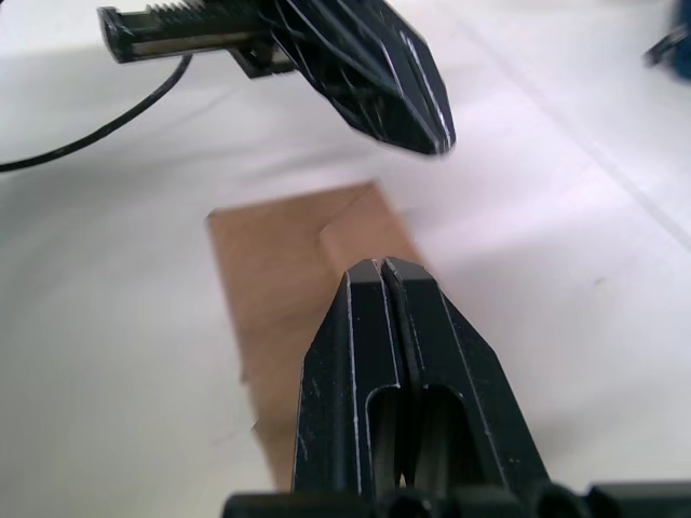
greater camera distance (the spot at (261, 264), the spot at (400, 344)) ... The spot at (261, 264).
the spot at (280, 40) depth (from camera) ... 6 inches.
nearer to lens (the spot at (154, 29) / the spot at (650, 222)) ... The spot at (154, 29).
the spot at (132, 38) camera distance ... 5 inches.
